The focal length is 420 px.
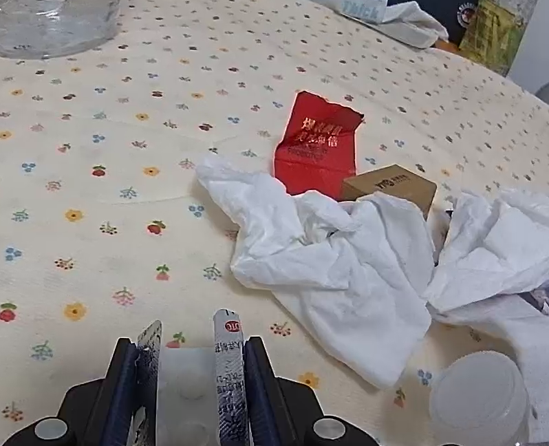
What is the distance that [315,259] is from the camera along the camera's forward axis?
151 mm

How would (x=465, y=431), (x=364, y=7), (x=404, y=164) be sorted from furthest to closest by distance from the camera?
(x=364, y=7)
(x=404, y=164)
(x=465, y=431)

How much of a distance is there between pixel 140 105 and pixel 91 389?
0.20m

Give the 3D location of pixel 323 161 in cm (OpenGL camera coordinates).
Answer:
(2.7, 3.2, -22.3)

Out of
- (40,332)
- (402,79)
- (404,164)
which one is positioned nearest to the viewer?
(40,332)

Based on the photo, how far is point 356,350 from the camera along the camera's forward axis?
0.15m

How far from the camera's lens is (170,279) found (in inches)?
6.37

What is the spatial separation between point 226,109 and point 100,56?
11.4 cm

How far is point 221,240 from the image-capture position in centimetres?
18.4

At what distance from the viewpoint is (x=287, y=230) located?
15.6 cm

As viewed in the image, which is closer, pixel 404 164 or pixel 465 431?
pixel 465 431

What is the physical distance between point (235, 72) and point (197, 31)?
0.09m

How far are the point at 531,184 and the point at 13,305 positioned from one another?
1.238 ft

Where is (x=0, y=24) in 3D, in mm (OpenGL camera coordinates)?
(-196, 155, -244)

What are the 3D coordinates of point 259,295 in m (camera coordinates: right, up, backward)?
(-0.006, -0.029, -0.168)

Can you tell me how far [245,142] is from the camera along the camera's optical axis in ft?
0.79

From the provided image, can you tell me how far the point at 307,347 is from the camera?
0.16 meters

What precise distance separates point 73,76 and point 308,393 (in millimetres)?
259

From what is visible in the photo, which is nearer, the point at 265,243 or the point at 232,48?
the point at 265,243

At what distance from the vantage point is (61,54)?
273 millimetres

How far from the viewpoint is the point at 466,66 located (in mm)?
489

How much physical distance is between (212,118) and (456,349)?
187mm

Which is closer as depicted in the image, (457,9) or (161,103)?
(161,103)
